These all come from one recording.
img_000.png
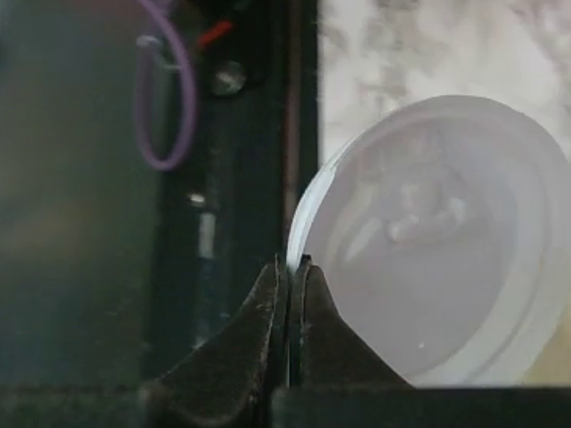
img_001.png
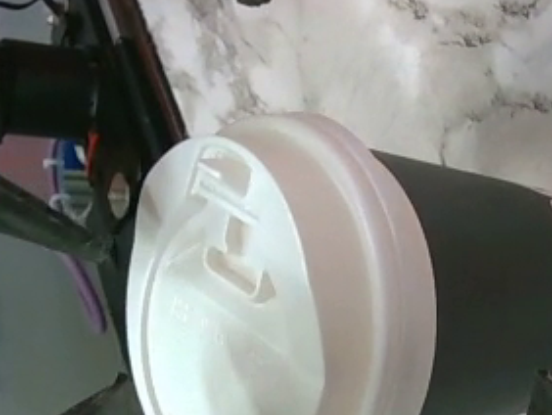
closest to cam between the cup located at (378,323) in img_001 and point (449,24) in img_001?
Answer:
the cup located at (378,323) in img_001
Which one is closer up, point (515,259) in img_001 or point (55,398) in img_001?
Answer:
point (515,259) in img_001
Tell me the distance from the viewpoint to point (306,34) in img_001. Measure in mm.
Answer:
approx. 361mm
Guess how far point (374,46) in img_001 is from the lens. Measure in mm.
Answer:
approx. 320mm
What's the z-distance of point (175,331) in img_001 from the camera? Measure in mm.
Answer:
approx. 185mm
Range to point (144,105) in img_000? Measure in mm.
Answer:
approx. 565mm
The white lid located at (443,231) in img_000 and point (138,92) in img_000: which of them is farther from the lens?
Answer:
point (138,92) in img_000
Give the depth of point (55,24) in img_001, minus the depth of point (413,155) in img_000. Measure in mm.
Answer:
456mm
